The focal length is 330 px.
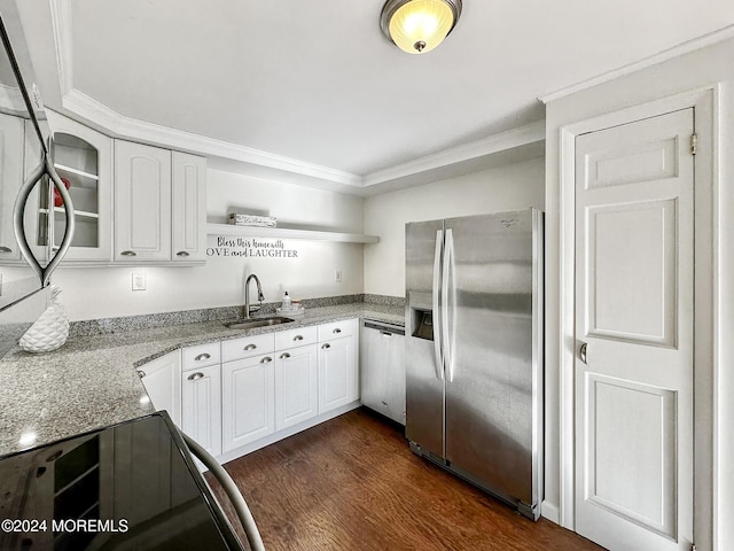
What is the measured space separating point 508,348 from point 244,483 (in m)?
1.85

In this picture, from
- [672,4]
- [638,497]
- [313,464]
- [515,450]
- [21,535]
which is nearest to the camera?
[21,535]

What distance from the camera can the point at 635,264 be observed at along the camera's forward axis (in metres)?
1.55

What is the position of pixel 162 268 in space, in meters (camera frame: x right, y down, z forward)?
(-1.56, -0.06, 2.51)

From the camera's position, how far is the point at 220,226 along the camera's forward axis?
2.53 meters

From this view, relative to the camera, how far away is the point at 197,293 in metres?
2.70

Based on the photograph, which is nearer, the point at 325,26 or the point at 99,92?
the point at 325,26

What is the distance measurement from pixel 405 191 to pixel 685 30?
2.34m

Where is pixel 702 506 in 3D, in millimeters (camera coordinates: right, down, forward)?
(1414, 974, 1385)

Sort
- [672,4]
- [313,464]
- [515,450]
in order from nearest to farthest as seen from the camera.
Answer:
[672,4] < [515,450] < [313,464]

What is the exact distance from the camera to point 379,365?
2889 millimetres

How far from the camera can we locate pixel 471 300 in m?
2.03

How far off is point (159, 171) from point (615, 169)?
8.89ft

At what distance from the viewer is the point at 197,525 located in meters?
0.57

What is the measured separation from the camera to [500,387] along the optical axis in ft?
6.34

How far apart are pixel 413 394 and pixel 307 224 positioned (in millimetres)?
1977

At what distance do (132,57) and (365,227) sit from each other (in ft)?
8.90

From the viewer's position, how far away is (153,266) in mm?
2375

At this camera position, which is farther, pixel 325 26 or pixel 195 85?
pixel 195 85

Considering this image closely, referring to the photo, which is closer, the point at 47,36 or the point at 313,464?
the point at 47,36

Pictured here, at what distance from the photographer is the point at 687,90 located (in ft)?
4.63

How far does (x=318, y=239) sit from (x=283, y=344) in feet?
3.65

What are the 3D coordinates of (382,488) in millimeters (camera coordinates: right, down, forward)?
(97, 1338, 2066)
